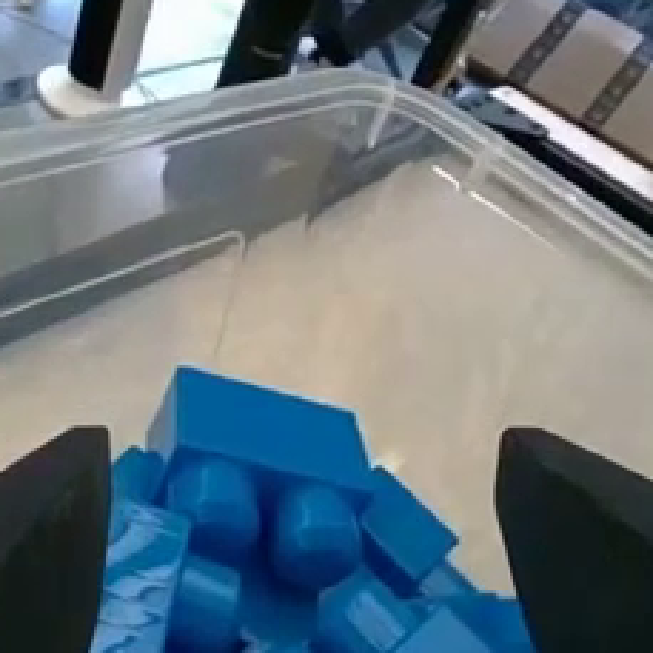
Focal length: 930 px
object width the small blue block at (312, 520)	2.7 cm.
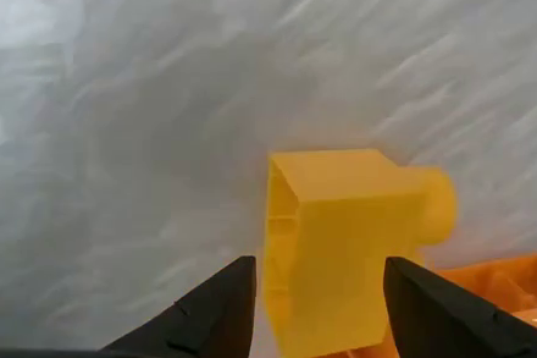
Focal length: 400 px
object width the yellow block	4.9 cm.
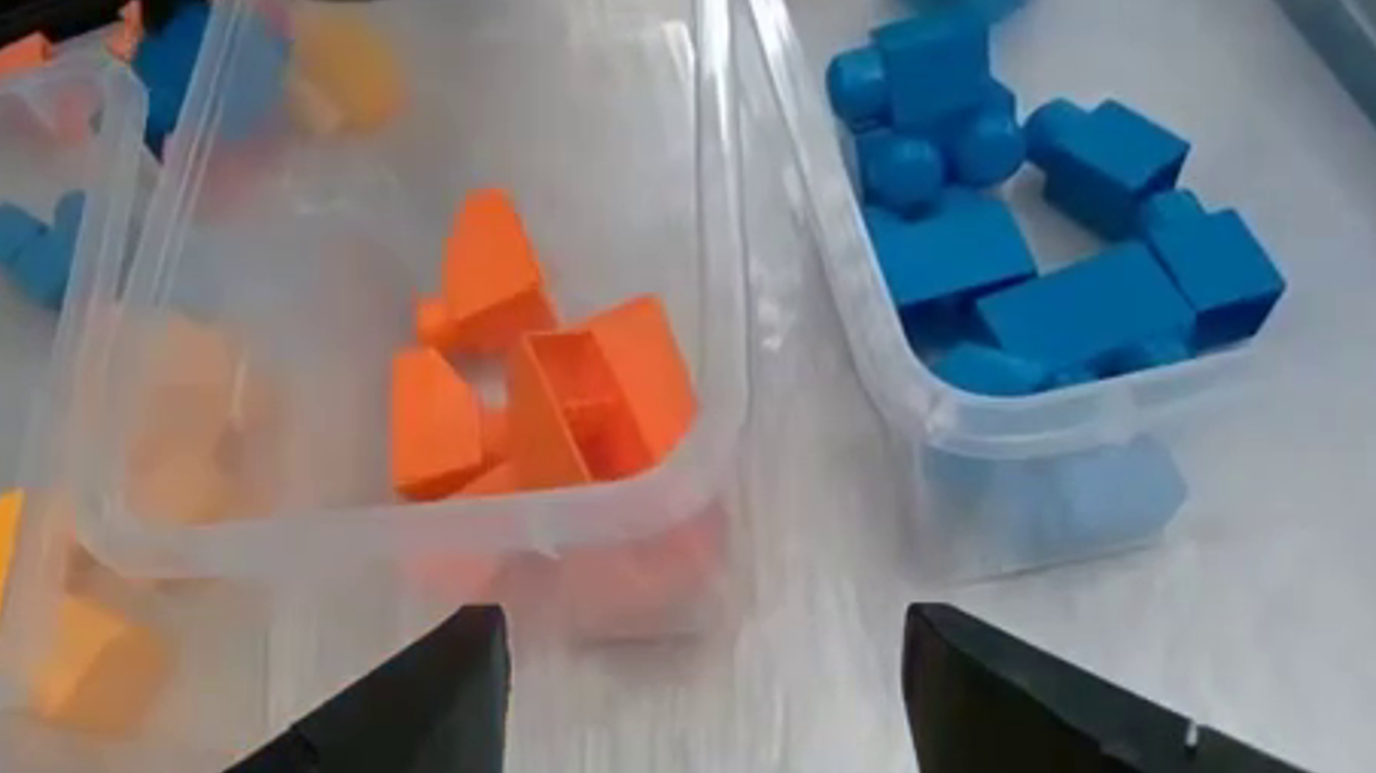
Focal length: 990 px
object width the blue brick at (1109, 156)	5.8 cm.
